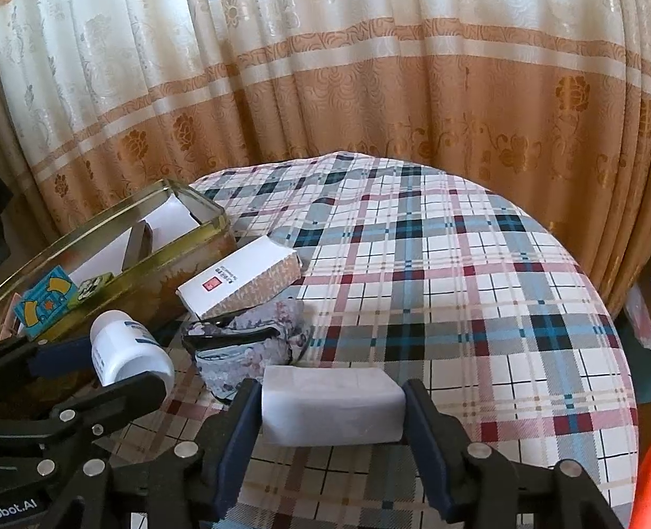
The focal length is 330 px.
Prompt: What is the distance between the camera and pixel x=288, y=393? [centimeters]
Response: 9.9 cm.

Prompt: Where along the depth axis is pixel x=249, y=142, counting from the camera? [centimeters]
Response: 62.3 cm.

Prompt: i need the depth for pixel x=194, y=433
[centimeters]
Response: 14.5 cm.

